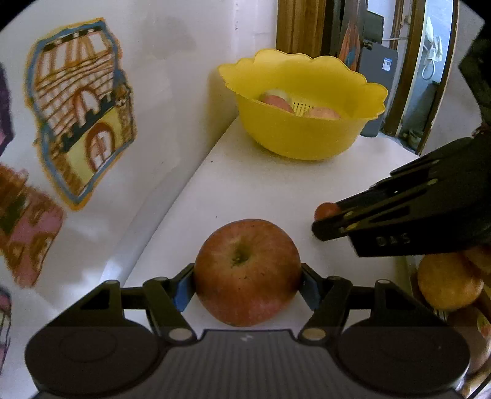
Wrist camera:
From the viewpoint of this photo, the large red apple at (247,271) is 4.6 inches away.
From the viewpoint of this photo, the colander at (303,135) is 8.8 inches away.
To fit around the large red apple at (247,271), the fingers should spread 2.5 inches.
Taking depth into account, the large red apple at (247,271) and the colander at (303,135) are 6.4 inches apart.
